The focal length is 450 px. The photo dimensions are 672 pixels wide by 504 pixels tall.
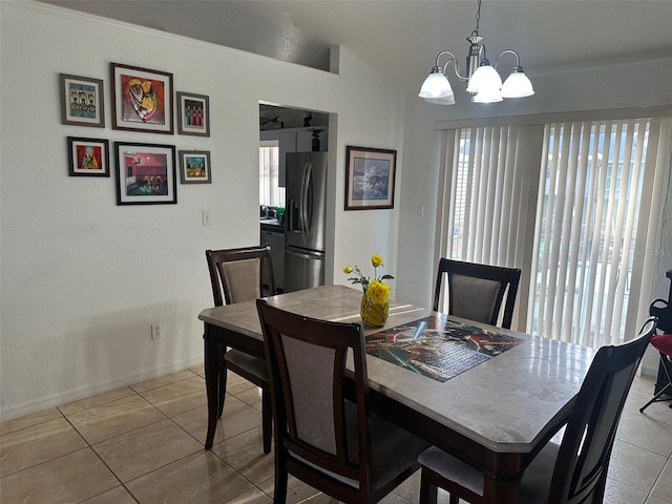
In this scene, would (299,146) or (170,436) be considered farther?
(299,146)

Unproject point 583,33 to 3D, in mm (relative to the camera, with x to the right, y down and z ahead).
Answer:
(1683, -1490, 3094)

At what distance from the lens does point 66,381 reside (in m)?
2.91

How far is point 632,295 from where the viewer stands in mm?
3418

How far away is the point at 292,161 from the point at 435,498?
3814 mm

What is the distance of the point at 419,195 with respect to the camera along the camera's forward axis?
15.6 ft

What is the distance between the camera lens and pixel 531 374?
1.69m

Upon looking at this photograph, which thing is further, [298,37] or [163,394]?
[298,37]

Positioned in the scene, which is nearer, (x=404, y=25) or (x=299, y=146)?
(x=404, y=25)

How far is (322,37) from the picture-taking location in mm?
3939

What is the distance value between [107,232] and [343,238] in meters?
2.20

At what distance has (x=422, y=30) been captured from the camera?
358 cm

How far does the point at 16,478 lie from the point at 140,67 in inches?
95.4

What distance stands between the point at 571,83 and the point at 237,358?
3.27 metres

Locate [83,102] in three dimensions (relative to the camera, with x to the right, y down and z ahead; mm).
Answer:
(-1527, -905, 2748)

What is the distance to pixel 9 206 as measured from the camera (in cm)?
256

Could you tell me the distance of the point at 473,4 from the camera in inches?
121

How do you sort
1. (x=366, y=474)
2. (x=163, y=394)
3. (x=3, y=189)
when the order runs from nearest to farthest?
1. (x=366, y=474)
2. (x=3, y=189)
3. (x=163, y=394)

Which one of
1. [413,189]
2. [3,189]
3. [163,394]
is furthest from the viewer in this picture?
[413,189]

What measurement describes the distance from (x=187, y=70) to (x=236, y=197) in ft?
3.19

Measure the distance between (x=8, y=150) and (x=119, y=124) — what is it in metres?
0.62

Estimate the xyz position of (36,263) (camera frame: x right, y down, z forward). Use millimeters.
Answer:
(-1780, 65, 2699)

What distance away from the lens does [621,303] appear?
3.46 meters
